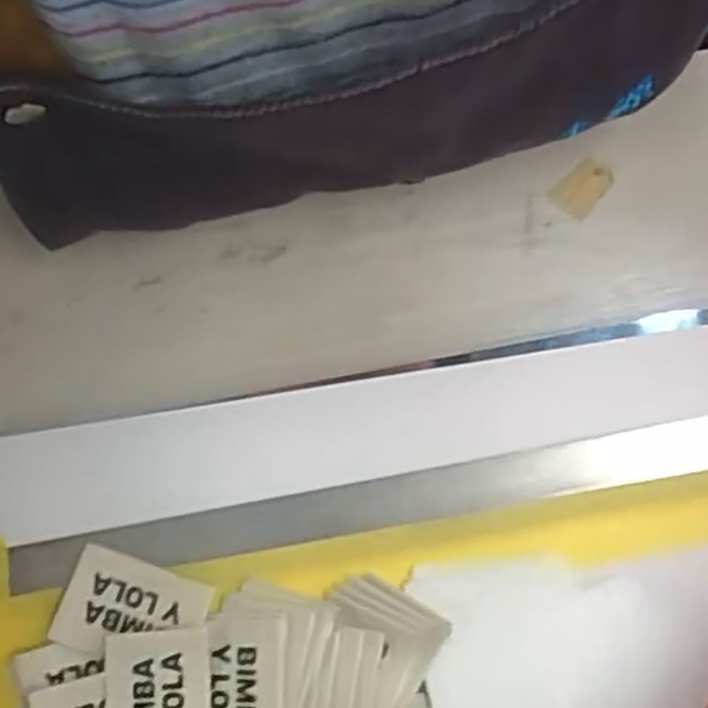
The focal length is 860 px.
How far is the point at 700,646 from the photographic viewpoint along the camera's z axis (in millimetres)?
283

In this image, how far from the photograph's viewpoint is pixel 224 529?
30.1cm

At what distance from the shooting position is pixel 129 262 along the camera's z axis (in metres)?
0.354

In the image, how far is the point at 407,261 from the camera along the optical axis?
13.62 inches

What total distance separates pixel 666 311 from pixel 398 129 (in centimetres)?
14.2

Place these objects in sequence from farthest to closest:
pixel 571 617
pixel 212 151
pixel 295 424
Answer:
1. pixel 295 424
2. pixel 571 617
3. pixel 212 151

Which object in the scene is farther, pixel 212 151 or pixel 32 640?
pixel 32 640

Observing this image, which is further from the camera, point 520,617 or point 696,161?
point 696,161

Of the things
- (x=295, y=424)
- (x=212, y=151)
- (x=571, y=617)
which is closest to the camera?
(x=212, y=151)

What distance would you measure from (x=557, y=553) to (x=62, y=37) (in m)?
0.226

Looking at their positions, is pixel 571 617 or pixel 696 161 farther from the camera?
pixel 696 161

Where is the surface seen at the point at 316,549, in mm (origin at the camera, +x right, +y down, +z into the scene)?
(-13, 69, 298)

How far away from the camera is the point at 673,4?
10.99 inches

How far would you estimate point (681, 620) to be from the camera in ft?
0.941

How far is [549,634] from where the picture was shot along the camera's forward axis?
0.286 metres

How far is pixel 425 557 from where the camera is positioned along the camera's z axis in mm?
296

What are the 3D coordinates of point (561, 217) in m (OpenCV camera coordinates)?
(0.084, -0.055, 0.352)

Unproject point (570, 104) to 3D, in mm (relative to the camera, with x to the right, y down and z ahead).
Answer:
(73, -84, 294)

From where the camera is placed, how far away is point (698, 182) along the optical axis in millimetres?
355

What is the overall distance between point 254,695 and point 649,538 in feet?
0.479

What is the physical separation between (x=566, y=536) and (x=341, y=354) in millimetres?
110

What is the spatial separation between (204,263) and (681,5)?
0.641ft
